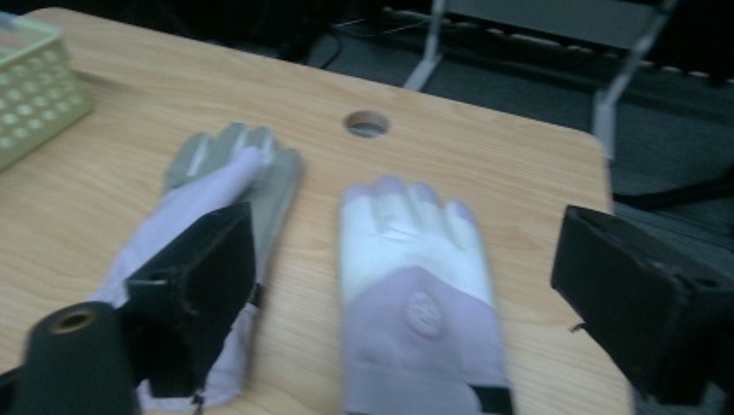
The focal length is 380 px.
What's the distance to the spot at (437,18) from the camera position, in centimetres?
152.6 cm

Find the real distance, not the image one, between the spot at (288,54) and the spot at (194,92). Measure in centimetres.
125.0 cm

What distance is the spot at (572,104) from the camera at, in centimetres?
152.9 cm

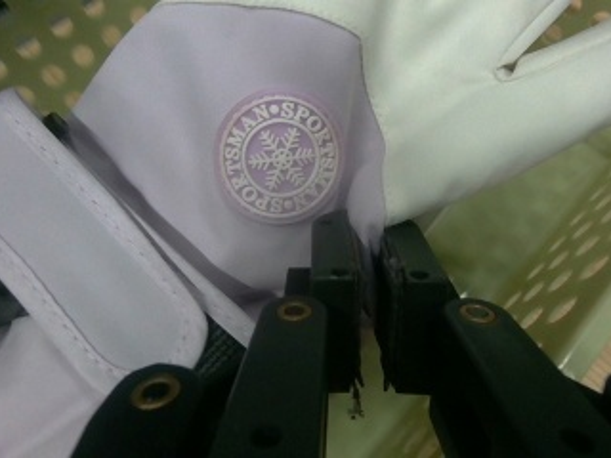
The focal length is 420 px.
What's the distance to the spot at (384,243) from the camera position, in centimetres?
9.4 cm

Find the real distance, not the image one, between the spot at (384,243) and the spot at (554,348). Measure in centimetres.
4.4 cm

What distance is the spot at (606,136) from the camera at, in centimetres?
19.0 cm

